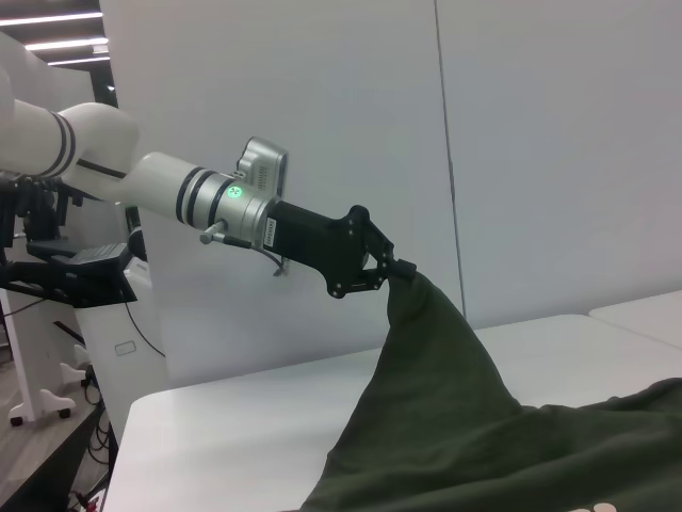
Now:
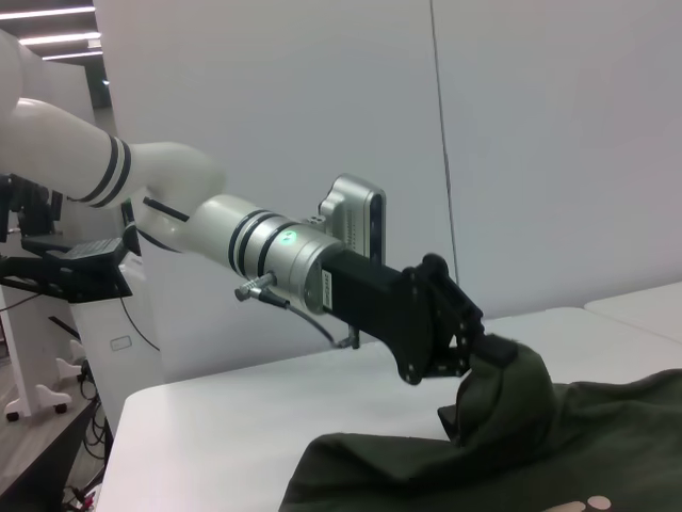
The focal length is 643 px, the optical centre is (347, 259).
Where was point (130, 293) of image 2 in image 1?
[135, 299]
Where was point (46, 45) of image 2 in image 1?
[52, 50]
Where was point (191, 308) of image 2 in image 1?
[196, 314]
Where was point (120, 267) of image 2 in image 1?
[125, 272]
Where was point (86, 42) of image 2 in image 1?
[92, 47]
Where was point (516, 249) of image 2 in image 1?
[520, 255]
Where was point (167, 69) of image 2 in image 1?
[173, 76]
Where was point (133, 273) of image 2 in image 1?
[138, 278]
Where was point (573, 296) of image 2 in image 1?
[578, 302]
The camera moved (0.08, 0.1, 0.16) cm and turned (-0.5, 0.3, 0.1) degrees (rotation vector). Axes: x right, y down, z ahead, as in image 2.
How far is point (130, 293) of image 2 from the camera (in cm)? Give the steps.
Same point in image 1: (135, 299)
Lens distortion: small
Without the rotation = (135, 299) rotated by (0.5, -0.3, -0.1) degrees = (131, 294)
Disparity in x = 131 - 130 = 1 px, too small to triangulate
Depth ≈ 168.3 cm
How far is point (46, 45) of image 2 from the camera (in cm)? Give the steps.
Same point in image 1: (52, 50)
Lens distortion: small
Without the rotation = (52, 50) rotated by (0.5, -0.3, -0.1) degrees = (47, 44)
Disparity in x = 47 - 46 = 1 px, too small to triangulate
Depth ≈ 475.6 cm
